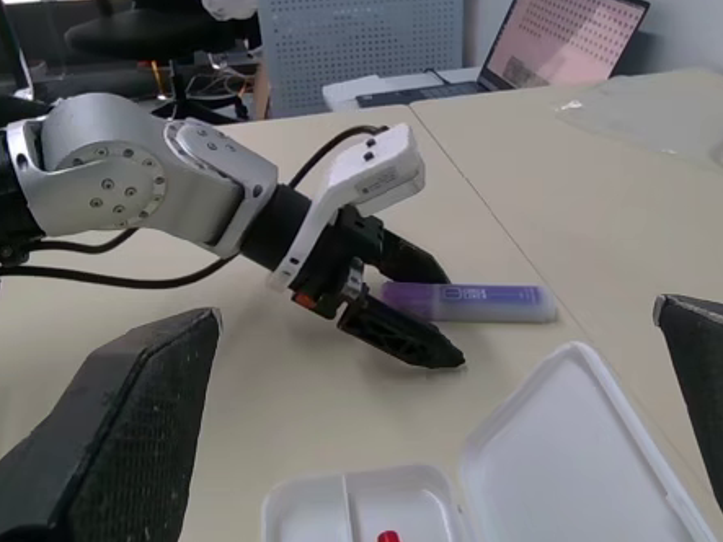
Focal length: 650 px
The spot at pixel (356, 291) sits 36 cm from the camera.
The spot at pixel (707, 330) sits 9 cm from the camera.
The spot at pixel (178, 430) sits 8 cm from the camera.
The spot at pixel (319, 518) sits 30 cm from the camera.
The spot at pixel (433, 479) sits 31 cm from the camera.
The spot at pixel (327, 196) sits 35 cm from the camera.
